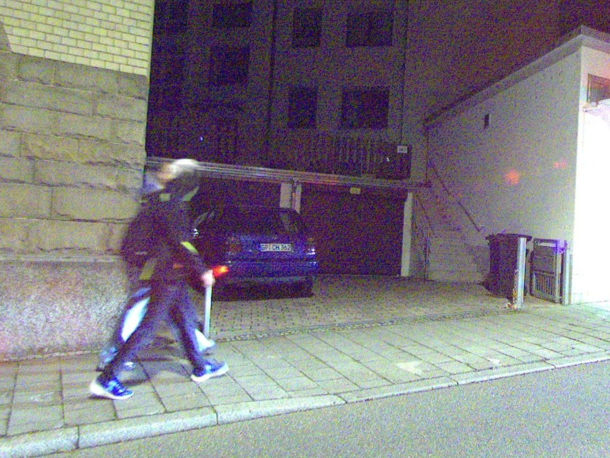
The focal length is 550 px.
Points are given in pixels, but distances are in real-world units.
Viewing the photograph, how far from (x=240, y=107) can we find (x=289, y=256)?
39.7 ft

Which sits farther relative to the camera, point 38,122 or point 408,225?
point 408,225

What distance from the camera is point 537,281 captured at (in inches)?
364

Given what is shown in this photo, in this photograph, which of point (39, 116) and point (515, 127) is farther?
point (515, 127)

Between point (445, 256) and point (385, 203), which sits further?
point (385, 203)

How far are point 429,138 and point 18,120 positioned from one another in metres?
12.3

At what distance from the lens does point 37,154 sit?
5637 millimetres

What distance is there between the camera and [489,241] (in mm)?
9644

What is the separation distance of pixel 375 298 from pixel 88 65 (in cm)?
494

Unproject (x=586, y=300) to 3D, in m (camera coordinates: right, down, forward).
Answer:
(4.48, 1.10, 8.29)

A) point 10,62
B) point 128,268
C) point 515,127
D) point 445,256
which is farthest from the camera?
point 445,256

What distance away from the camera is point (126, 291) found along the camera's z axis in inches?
171

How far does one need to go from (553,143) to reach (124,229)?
736 centimetres

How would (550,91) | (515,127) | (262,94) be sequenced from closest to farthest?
(550,91) → (515,127) → (262,94)

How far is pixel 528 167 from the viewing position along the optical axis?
387 inches

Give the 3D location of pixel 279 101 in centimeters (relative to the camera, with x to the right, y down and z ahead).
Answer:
(-80, -425, 1950)

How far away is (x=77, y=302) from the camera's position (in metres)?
5.76

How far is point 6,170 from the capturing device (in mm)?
5549

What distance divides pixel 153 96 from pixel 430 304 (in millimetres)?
17059

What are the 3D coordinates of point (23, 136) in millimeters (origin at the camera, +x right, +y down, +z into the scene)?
(-2545, -828, 5545)

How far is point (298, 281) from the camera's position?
29.5ft

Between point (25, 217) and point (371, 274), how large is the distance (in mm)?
8108

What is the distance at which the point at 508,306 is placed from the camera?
25.5 feet
